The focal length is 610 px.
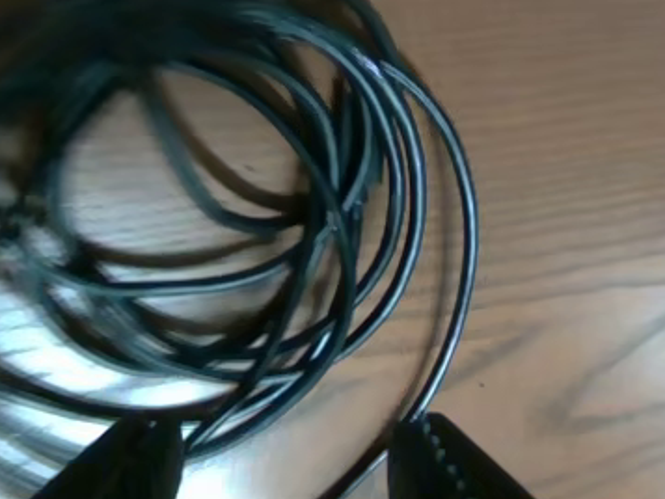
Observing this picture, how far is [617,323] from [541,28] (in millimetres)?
132

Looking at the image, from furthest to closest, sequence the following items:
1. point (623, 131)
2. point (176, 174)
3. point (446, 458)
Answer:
point (623, 131), point (176, 174), point (446, 458)

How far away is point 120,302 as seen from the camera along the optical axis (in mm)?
168

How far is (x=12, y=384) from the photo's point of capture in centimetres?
16.3

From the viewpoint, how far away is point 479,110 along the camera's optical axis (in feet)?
0.673

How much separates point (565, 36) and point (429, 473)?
6.87 inches

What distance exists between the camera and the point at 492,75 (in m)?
0.203

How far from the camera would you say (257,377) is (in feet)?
0.622

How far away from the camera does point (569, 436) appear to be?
0.276 metres

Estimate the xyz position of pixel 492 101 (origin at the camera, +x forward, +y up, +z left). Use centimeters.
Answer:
(20.6, 5.0, -5.3)

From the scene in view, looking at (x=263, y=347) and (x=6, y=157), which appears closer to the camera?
(x=6, y=157)

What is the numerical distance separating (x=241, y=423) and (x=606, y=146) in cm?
16.8

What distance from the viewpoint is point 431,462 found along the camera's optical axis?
89 millimetres

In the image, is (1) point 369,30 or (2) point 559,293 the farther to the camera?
(2) point 559,293

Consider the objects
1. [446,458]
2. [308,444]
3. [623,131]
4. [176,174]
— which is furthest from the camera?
[623,131]

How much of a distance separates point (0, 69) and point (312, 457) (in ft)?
0.519

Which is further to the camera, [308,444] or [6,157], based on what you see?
[308,444]

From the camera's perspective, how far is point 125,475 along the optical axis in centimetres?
7.8

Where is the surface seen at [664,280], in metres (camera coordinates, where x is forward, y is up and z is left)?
(0.273, -0.013, -0.143)

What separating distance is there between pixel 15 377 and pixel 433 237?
13.8 centimetres

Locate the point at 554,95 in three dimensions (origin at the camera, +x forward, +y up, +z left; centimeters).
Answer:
(21.7, 5.4, -7.7)

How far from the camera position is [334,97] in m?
0.181

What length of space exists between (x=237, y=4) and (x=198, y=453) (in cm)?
13.6
